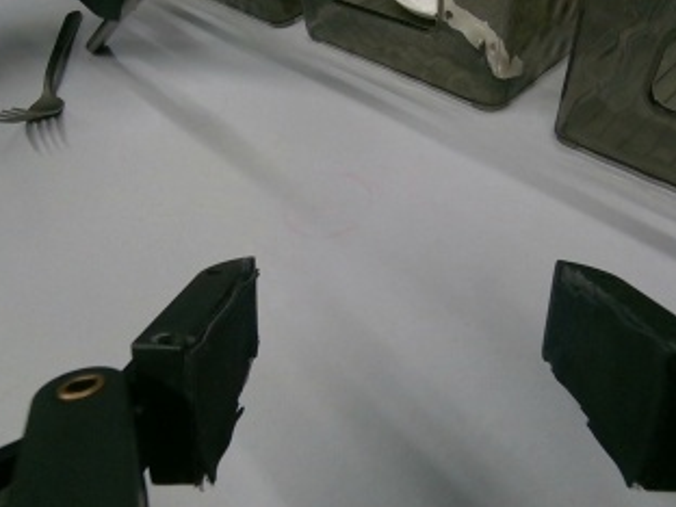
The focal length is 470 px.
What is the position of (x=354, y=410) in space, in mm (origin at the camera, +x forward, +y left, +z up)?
(149, -5, -50)

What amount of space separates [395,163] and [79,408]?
0.582 ft

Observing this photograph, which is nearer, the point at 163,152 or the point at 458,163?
the point at 458,163

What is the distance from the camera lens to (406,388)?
0.150 m

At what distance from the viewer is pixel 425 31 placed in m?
0.225

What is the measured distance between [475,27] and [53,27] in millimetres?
360

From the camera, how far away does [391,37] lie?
247 mm

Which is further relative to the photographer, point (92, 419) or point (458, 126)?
point (458, 126)

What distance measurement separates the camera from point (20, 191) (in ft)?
0.842

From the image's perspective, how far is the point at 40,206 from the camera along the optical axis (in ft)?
0.806

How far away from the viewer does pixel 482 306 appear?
0.163 metres

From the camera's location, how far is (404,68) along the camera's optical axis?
0.255m

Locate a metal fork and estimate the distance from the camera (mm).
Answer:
[46, 107], 303 mm

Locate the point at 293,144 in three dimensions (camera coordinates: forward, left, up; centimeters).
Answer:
(24.0, 2.2, 5.6)

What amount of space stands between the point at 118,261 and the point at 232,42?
18.5 centimetres

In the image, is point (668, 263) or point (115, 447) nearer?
point (115, 447)

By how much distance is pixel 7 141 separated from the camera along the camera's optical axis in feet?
0.958

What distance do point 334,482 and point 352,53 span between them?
0.238m
